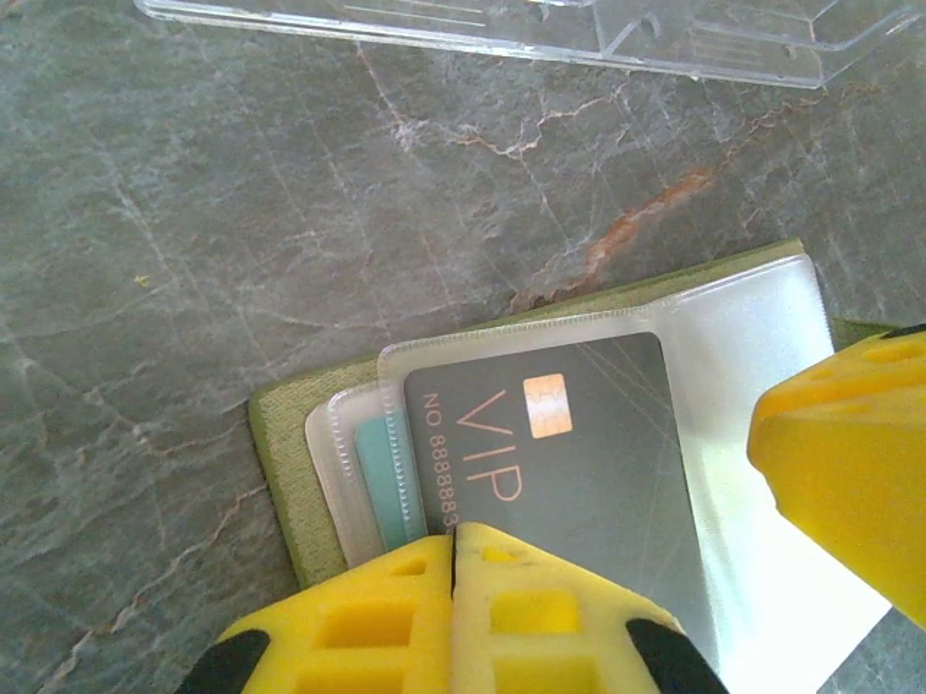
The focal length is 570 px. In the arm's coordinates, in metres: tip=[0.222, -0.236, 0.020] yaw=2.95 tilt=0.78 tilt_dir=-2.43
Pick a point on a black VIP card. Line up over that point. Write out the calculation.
Black VIP card: pixel (547, 447)
Going straight down, the gripper lands at: (430, 546)
Error right in the picture ≈ 0.020 m
Error up in the picture ≈ 0.018 m
Picture right, in the arm's axes = (cos(yaw), sin(yaw)) = (cos(2.95), sin(2.95)) = (-0.982, 0.190)
Picture up, in the arm's axes = (-sin(yaw), cos(yaw)) = (-0.190, -0.982)
Move = error right * picture right + error up * picture up = 0.020 * (-0.982, 0.190) + 0.018 * (-0.190, -0.982) = (-0.023, -0.014) m
Goal = tip + move = (0.222, -0.236) + (-0.023, -0.014) = (0.199, -0.250) m
Distance to move = sqrt((-0.023)^2 + (-0.014)^2) = 0.027 m
Lined up already (within 0.02 m)? 0.027 >= 0.02, so no
